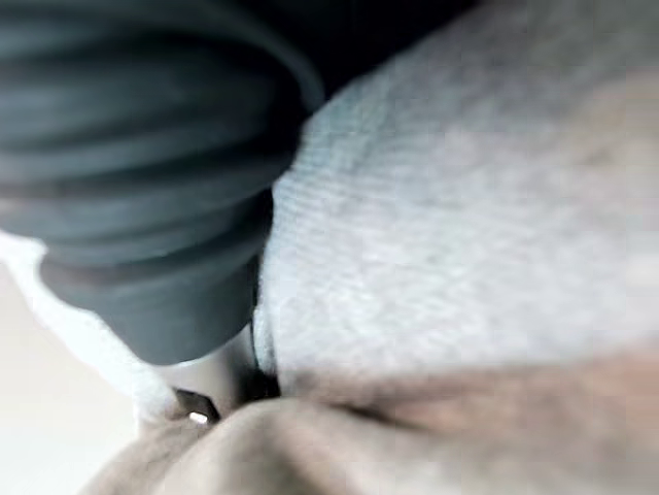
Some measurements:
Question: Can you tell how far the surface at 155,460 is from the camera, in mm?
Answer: The range from the camera to the surface at 155,460 is 66 mm.

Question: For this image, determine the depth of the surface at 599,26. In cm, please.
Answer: The estimated depth of the surface at 599,26 from the camera is 2.0 cm.

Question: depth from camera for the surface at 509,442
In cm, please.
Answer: The range from the camera to the surface at 509,442 is 2.8 cm.

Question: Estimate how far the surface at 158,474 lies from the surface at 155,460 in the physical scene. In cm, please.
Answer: The 3D distance between the surface at 155,460 and the surface at 158,474 comes to 0.5 cm.

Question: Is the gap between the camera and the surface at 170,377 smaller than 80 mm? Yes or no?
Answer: yes

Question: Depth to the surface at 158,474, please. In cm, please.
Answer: Measured from the camera, the surface at 158,474 is 6.2 cm away.

